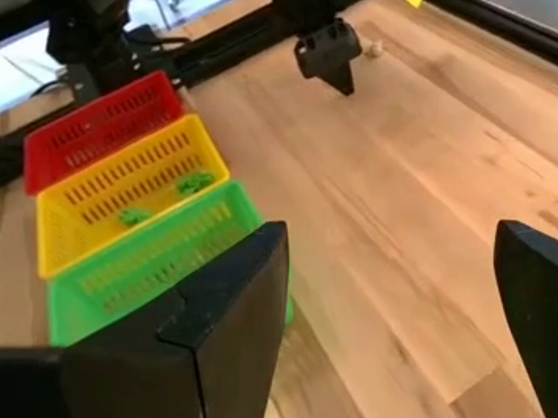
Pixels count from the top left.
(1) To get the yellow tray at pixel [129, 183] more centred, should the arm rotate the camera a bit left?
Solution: Yes.
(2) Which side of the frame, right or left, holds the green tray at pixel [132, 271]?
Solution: Left.
